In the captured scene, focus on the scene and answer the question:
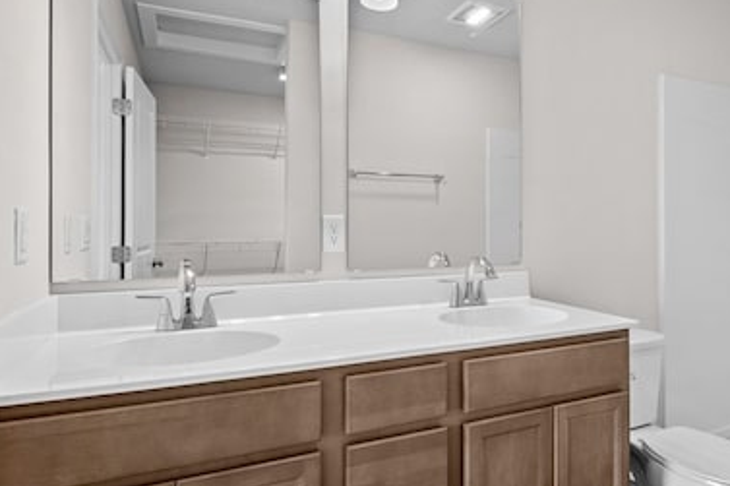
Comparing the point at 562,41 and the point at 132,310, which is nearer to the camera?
the point at 132,310

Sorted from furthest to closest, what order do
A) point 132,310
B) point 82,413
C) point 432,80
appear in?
point 432,80, point 132,310, point 82,413

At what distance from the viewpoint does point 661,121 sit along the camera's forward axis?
243cm

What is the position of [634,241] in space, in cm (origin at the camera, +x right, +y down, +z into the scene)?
(119, -1, 240)

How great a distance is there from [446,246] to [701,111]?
1527mm

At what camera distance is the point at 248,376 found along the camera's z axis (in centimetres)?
120

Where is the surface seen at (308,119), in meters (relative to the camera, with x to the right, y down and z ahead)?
(-0.17, -0.40, 1.87)

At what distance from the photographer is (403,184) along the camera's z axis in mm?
1981

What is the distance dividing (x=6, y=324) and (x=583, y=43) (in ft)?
7.07

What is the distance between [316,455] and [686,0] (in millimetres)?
2601

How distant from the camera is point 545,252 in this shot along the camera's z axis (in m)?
2.19

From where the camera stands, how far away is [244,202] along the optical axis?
5.87ft

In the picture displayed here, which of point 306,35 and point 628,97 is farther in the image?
point 628,97

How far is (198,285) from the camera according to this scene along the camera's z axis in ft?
5.69

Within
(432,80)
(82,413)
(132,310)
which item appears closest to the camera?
(82,413)

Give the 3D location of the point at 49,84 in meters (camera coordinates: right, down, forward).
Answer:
(-0.80, -0.41, 1.56)

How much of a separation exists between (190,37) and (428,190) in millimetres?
898

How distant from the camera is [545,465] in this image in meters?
1.48

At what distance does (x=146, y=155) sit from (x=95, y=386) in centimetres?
81

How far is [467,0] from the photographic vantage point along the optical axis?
2.04 meters

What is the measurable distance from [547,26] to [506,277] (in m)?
1.02

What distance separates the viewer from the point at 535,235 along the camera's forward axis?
217 cm

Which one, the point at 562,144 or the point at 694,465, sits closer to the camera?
the point at 694,465
